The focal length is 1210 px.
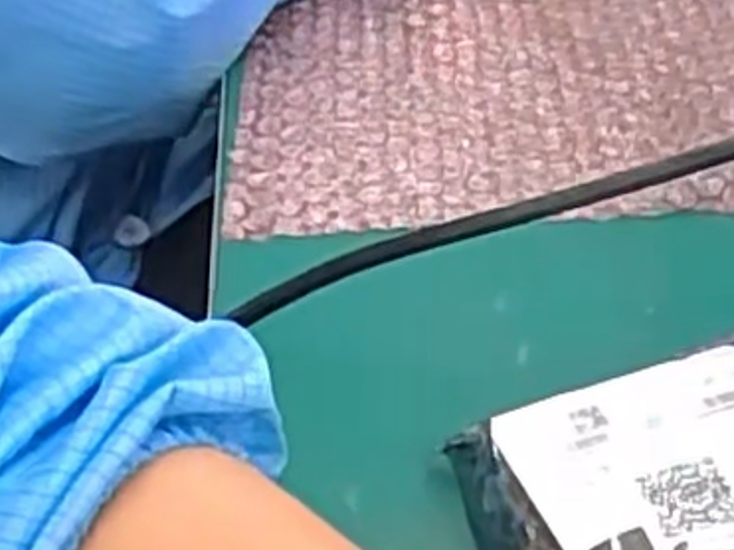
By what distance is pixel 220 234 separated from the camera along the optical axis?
0.422 m

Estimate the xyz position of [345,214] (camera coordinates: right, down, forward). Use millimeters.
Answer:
(-7, -21, 422)

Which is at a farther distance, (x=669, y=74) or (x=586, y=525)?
(x=669, y=74)

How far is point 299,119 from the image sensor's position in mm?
467

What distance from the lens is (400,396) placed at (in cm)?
35.4

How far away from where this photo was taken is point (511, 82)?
0.474 m

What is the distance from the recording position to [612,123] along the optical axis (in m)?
0.452

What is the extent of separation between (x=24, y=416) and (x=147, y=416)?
0.093 feet

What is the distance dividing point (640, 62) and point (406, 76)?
0.312ft

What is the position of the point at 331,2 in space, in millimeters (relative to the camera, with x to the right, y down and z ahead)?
(-16, -119, 527)

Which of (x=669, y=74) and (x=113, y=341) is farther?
(x=669, y=74)

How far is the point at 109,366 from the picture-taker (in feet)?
0.965

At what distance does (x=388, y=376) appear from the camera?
0.355m

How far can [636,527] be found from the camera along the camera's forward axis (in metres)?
0.286

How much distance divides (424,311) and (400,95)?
0.128 m

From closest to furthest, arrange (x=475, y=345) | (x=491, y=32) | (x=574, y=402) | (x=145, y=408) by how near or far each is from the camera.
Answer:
(x=145, y=408)
(x=574, y=402)
(x=475, y=345)
(x=491, y=32)

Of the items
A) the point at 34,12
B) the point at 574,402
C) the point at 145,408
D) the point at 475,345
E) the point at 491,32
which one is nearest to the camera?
the point at 145,408

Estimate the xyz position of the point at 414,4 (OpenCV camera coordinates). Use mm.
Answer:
(20, -117, 520)

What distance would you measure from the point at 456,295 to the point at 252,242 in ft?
0.260

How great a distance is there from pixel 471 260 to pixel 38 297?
14.4cm

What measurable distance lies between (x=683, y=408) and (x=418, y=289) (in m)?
0.097

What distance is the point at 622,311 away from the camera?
1.264 ft

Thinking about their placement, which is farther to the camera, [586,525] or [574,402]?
[574,402]
